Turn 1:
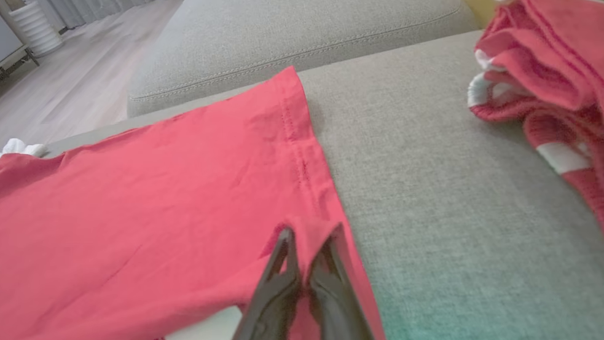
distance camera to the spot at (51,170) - 0.231 m.
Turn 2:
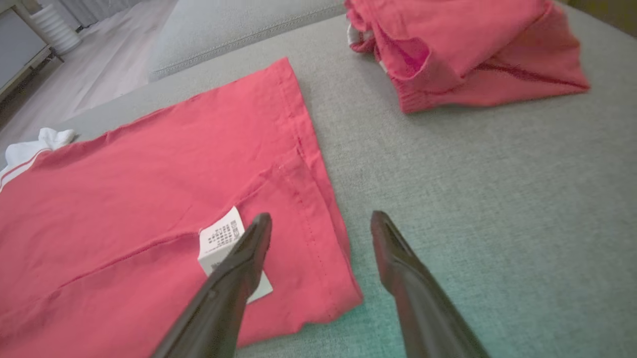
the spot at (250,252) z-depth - 0.082 m.
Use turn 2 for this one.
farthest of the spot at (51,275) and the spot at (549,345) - The spot at (51,275).
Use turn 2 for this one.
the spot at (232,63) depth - 0.313 m.
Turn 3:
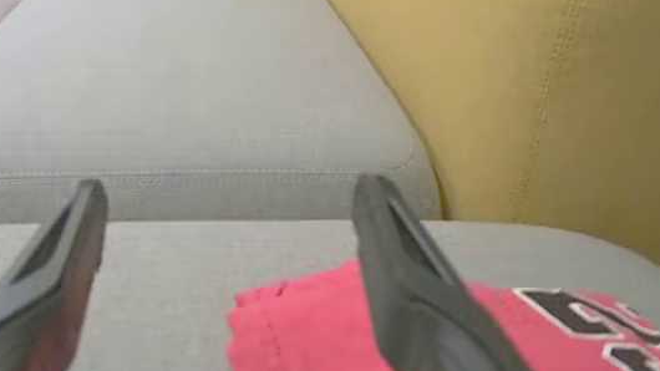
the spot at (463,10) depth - 0.620 m.
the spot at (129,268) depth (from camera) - 0.364 m.
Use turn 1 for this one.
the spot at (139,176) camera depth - 0.193 m.
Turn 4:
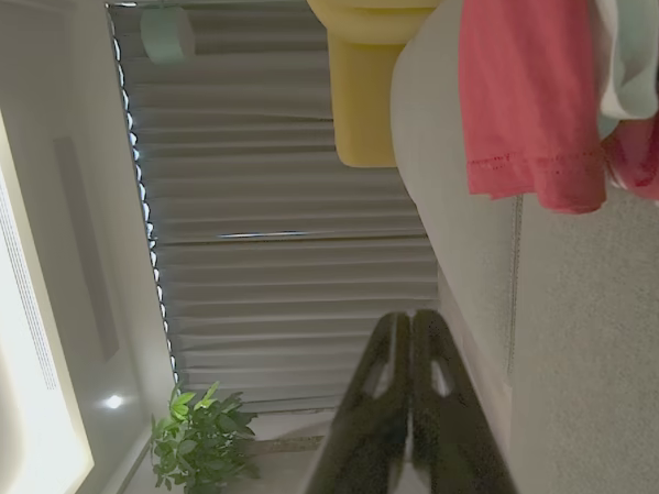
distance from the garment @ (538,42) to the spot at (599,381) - 0.156 m.
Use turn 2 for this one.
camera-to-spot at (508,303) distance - 0.110 m.
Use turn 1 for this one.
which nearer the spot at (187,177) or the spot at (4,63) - The spot at (187,177).
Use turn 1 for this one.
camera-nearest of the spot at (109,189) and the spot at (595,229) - The spot at (595,229).
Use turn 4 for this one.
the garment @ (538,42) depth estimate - 0.177 m.
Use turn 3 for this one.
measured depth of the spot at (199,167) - 0.551 m.
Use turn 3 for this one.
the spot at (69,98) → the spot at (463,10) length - 0.404 m.
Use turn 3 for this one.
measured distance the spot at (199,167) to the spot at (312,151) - 0.109 m.
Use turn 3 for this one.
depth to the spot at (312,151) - 0.585 m.
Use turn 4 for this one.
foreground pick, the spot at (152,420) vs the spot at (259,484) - The spot at (259,484).
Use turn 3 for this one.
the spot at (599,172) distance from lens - 0.546 m.
